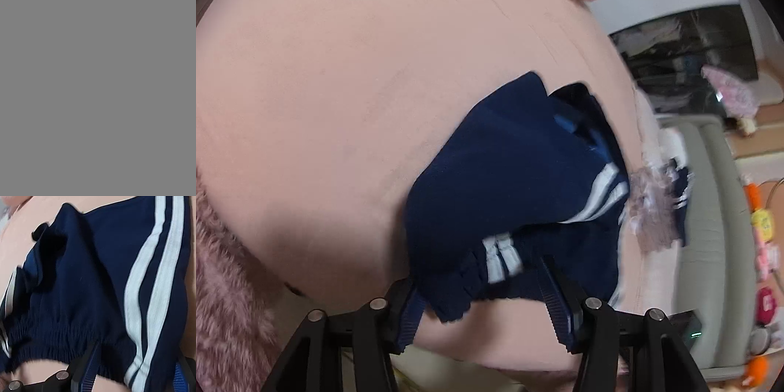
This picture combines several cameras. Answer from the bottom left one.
Q1. Relative to pixel [74, 343], how far back does pixel [30, 317] sit in m? Roughly is fine. Leave out the unit.
A1. 0.06

Q2. Work out how far pixel [104, 303] is from the camera's viewpoint. Report lengths in m. Roughly is fine. Leave out the unit.
A2. 0.15

Q3. What distance separates pixel [104, 303] from pixel [86, 259] in m? Roughly is fine. Leave out the unit.
A3. 0.06

Q4. Range to pixel [86, 259] in m? Roughly is fine. Leave out the unit.
A4. 0.18

Q5. Looking at this photo, what's the depth of pixel [182, 221] in m? Roughly is fine. Leave out the unit.
A5. 0.13

